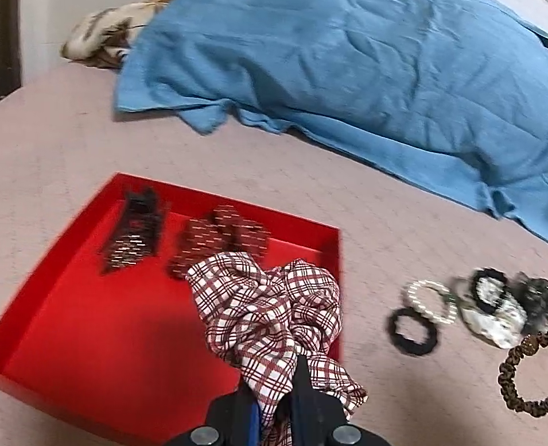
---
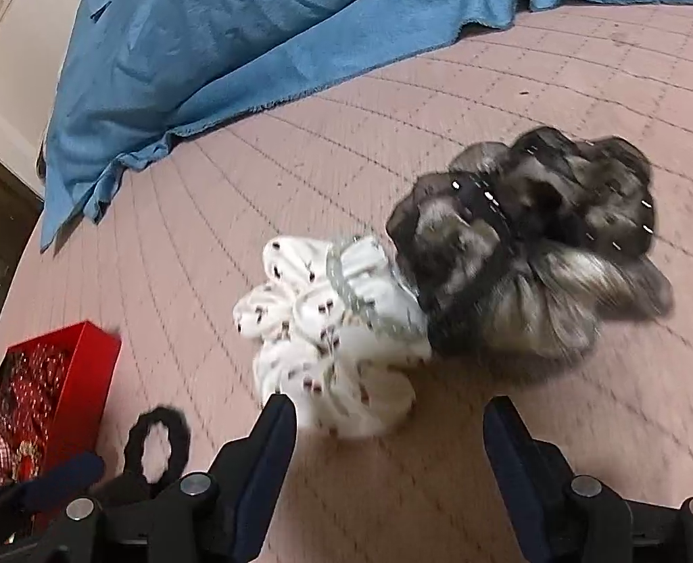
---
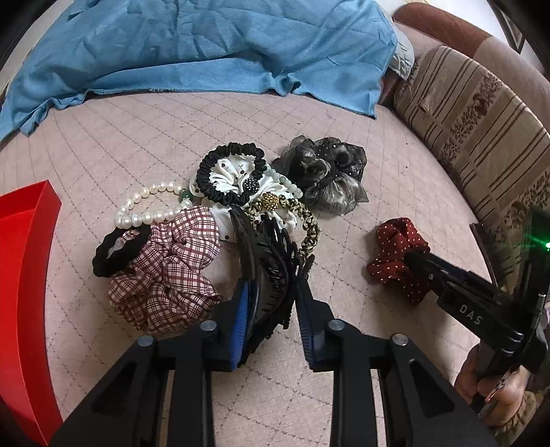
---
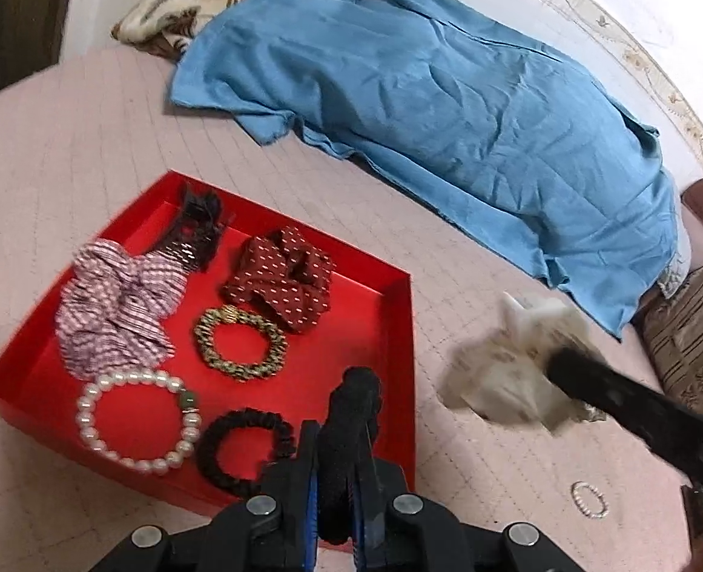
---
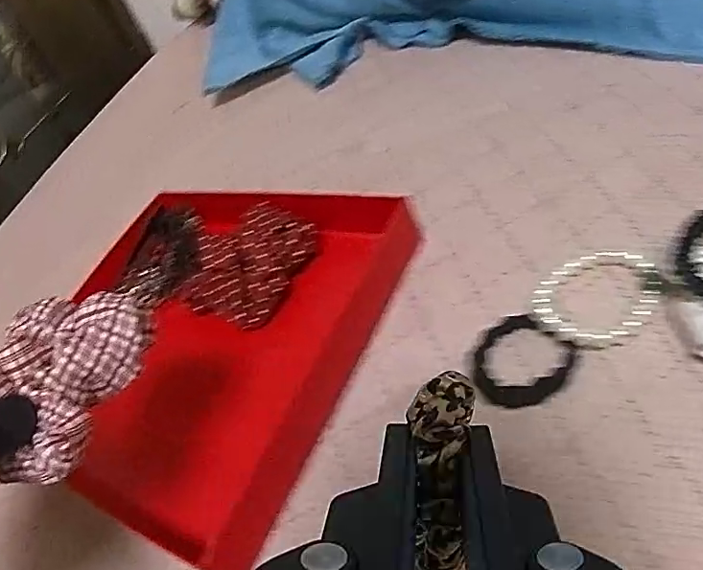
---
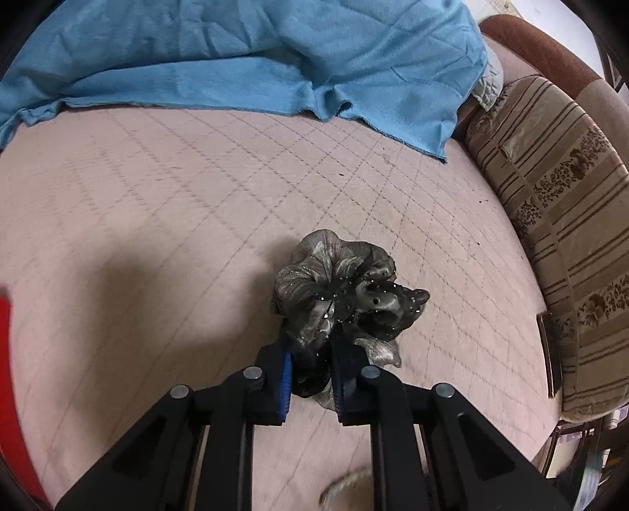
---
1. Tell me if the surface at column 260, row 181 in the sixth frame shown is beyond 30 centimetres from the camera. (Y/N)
N
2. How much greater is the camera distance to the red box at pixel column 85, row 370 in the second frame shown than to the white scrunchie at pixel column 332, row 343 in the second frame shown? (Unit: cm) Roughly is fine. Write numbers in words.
ten centimetres
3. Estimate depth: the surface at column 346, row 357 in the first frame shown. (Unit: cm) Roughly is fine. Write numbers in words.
twenty-seven centimetres
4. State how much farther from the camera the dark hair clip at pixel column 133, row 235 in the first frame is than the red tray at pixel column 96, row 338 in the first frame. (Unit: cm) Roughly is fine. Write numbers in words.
five centimetres
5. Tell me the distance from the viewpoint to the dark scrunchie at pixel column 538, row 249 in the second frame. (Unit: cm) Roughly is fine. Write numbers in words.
twelve centimetres
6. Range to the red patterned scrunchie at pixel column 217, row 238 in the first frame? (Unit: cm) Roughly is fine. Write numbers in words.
thirty centimetres
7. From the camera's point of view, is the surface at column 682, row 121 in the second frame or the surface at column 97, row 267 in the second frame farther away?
the surface at column 97, row 267 in the second frame
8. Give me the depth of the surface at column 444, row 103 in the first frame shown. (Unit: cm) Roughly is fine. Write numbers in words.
fifty-two centimetres
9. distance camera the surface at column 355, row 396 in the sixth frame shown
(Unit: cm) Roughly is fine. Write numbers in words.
seven centimetres
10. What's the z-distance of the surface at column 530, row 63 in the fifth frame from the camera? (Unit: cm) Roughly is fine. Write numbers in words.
forty-seven centimetres
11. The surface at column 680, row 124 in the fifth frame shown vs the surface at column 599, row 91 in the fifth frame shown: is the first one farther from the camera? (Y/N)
N
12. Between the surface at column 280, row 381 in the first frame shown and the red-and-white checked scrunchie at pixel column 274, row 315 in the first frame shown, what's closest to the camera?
the surface at column 280, row 381 in the first frame shown
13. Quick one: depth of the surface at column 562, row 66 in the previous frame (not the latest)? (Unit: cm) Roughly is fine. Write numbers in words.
forty-four centimetres
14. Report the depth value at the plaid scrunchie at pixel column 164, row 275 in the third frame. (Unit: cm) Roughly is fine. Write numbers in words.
eleven centimetres
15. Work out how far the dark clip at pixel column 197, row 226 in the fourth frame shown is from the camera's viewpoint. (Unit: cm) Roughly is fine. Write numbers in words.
twenty-five centimetres
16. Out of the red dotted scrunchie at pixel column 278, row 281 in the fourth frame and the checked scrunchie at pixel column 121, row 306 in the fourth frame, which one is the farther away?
the red dotted scrunchie
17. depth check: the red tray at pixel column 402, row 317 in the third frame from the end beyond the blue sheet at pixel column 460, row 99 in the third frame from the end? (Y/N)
N
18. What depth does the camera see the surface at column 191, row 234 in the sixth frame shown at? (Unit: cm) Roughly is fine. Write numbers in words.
fifteen centimetres
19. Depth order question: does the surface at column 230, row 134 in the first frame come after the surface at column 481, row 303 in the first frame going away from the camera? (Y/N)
Y
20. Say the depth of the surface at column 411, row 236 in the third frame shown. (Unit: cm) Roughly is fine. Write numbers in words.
nineteen centimetres
